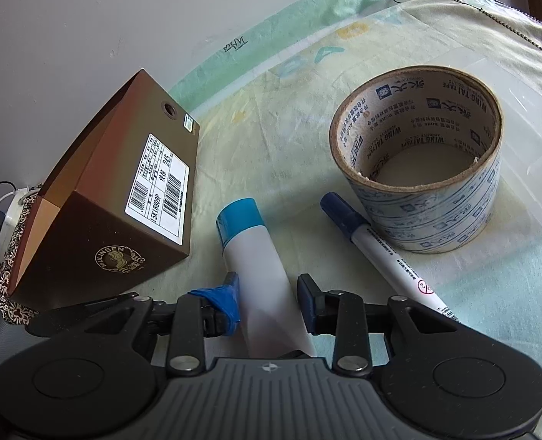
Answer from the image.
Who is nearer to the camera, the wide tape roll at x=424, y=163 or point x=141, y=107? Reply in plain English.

Looks like the wide tape roll at x=424, y=163.

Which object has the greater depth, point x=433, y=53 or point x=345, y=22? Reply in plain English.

Point x=345, y=22, by depth.

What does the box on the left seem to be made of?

It seems to be made of cardboard.

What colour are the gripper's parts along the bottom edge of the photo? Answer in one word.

Black

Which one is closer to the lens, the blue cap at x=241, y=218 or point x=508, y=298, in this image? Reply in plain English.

Going with point x=508, y=298.

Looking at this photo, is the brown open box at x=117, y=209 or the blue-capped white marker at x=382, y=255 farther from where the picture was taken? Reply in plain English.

The brown open box, I'd say.

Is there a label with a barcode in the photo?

Yes, there is a white label with a barcode on the side of the box.

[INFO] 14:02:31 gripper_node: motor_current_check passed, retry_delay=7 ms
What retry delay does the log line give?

7 ms

